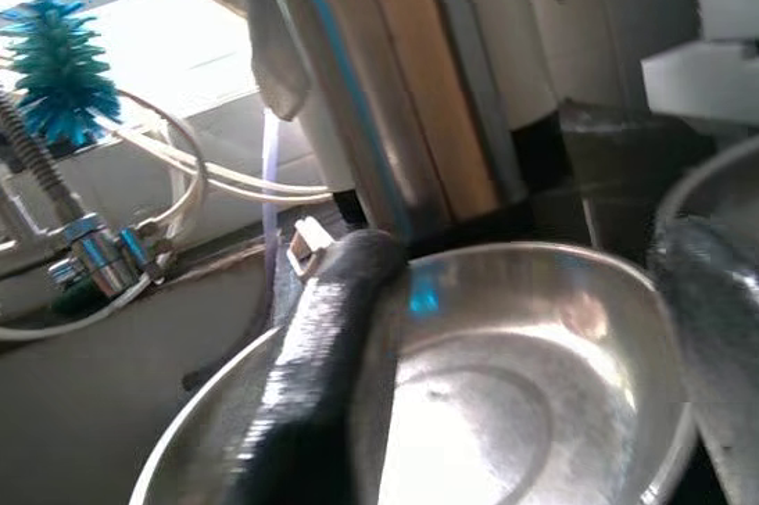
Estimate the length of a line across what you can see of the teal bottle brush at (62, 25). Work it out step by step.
True span ≈ 4.7 cm
Endpoints: (15, 40), (91, 17)
Span in the image = sqrt((91 - 15)^2 + (40 - 17)^2) = 79 px
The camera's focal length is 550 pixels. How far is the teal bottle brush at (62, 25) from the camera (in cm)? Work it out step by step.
Distance from the camera = focal length * true span / span in the image = 550 * 4.7 / 79 = 32.7 cm
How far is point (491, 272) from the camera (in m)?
0.221
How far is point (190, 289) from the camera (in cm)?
50.5
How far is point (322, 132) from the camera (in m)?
0.414
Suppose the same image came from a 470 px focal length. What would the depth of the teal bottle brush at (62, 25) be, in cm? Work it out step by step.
Distance from the camera = focal length * true span / span in the image = 470 * 4.7 / 79 = 28.0 cm
